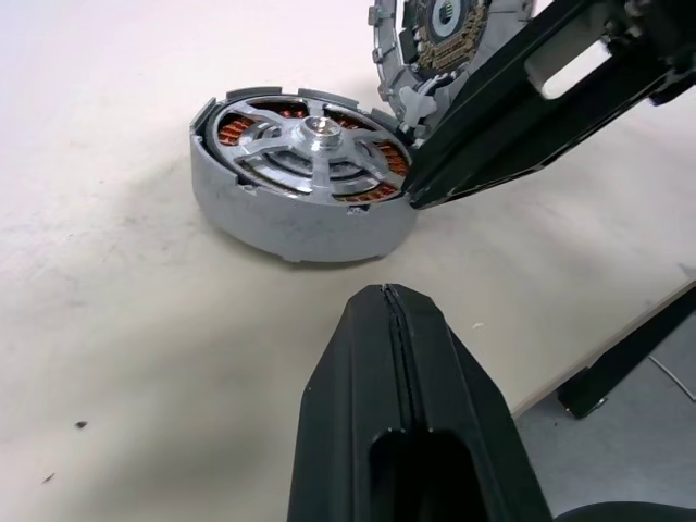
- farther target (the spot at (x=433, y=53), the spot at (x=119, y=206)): The spot at (x=119, y=206)
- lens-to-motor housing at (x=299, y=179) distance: 14.2 cm
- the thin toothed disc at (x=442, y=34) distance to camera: 14.8 cm
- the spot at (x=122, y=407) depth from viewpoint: 12.1 cm
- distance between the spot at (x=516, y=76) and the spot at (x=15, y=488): 16.3 cm
